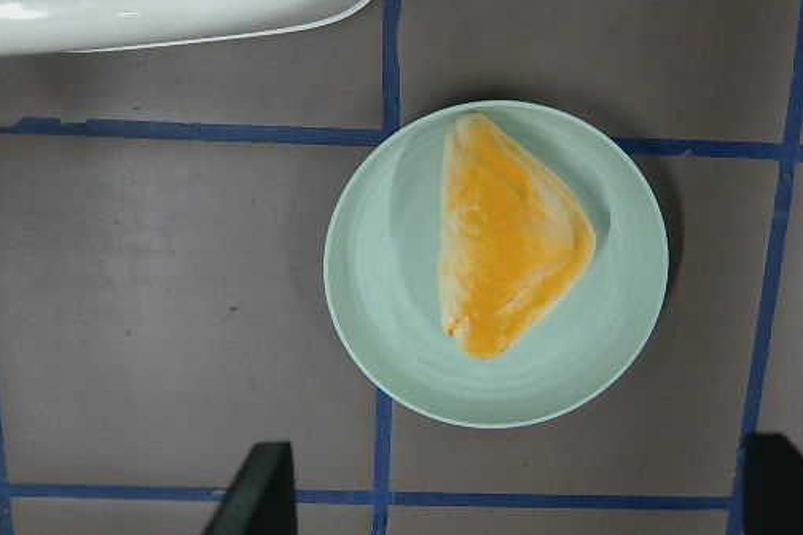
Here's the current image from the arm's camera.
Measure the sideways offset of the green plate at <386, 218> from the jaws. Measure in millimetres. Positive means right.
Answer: -56
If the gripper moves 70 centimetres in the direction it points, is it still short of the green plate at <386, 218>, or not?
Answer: No.
